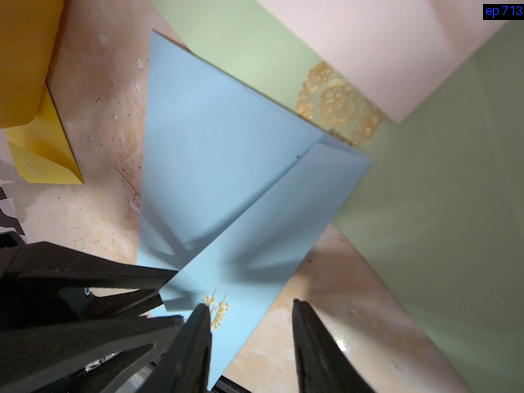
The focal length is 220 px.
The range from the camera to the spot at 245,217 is four inches.
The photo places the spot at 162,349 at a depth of five inches.
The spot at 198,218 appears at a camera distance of five inches.
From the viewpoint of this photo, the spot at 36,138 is nine inches away.
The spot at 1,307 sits four inches from the camera.
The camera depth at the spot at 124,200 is seven inches.
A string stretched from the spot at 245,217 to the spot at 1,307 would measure five inches.
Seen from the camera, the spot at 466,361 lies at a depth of three inches.
